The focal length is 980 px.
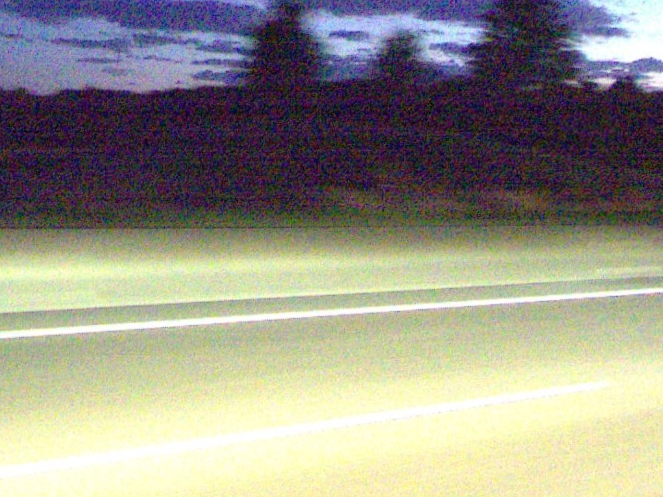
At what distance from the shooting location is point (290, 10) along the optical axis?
52098 mm

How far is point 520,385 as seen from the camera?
299 inches

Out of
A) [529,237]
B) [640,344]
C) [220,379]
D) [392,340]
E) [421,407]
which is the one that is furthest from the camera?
[529,237]

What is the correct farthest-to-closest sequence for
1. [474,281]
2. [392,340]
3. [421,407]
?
[474,281] → [392,340] → [421,407]

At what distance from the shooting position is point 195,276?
11387 mm

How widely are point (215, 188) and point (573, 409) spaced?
102ft

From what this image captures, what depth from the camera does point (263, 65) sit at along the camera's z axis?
5258cm

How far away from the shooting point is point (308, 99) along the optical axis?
171 feet

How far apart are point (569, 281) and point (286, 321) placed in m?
6.65

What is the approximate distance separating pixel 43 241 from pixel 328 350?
3423 millimetres

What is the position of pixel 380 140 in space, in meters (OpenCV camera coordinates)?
(2.38, -5.52, 53.47)

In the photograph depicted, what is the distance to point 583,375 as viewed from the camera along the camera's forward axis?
26.5 ft

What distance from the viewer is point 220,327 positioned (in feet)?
30.9

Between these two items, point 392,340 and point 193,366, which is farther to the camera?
point 392,340

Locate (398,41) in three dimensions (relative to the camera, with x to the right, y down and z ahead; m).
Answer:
(3.74, -11.70, 59.32)

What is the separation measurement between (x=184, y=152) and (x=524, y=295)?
101 ft

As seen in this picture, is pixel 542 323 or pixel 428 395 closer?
pixel 428 395

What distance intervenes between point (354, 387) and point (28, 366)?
2.36 m

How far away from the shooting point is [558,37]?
82.3 m

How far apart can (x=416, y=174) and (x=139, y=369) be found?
4241cm

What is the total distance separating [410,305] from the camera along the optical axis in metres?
11.8

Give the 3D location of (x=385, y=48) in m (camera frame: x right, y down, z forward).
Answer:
(3.01, -11.35, 59.36)
